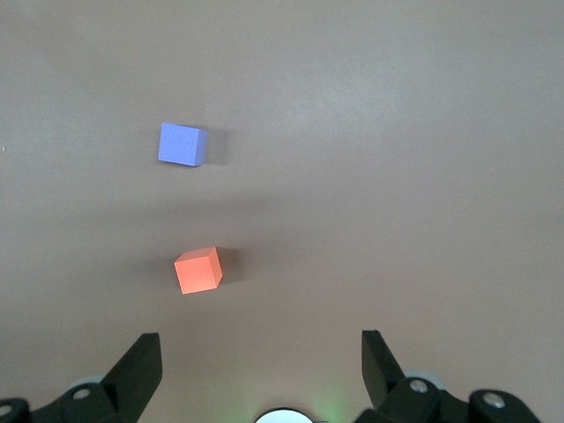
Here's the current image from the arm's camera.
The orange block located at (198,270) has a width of 0.08 meters.
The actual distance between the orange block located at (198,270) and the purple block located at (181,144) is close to 0.22 meters.
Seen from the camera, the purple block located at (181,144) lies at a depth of 0.55 meters.
